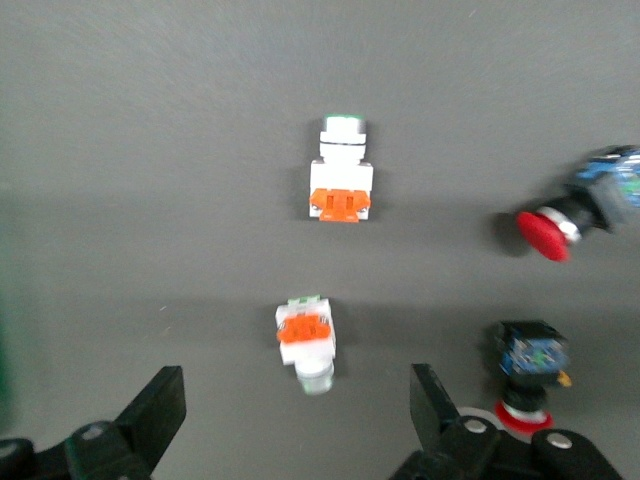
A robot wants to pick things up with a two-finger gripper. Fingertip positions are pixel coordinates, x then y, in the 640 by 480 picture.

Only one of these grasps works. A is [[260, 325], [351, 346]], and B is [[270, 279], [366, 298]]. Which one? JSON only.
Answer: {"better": "A", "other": "slips"}

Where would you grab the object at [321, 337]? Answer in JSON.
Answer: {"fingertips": [[272, 347], [350, 336]]}

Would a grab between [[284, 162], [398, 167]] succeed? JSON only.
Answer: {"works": true}

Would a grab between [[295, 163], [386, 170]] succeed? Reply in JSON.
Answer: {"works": true}

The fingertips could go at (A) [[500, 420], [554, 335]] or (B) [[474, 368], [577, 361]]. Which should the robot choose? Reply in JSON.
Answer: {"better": "B", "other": "finger_hits_object"}

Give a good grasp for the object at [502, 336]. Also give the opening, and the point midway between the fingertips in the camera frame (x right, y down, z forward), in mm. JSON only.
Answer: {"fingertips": [[480, 369], [569, 367]], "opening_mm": 66, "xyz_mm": [151, 93, 288]}

